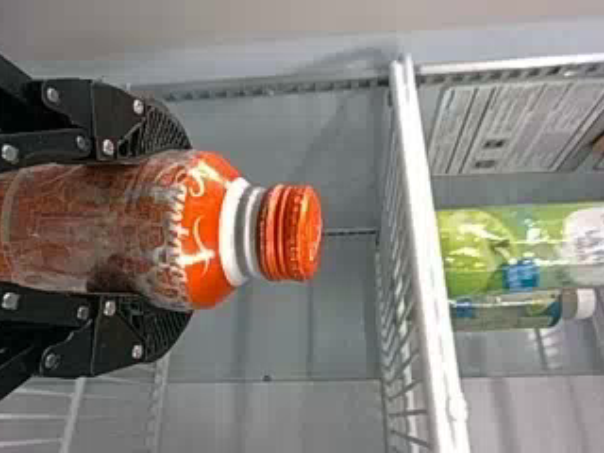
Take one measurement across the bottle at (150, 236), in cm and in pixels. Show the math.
Actual size ≈ 5.0 cm
Endpoints: (150, 159), (150, 299)
Size in pixels = 299 - 159 = 140 px
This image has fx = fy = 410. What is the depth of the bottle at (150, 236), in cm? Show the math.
Depth = focal length · actual size / size in pixels = 410 · 5.0 / 140 = 14.6 cm
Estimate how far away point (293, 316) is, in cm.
56.0
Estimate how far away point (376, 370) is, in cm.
52.3
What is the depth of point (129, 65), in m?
0.295
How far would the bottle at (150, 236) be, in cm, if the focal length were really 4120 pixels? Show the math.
Depth = focal length · actual size / size in pixels = 4120 · 5.0 / 140 = 147.1 cm
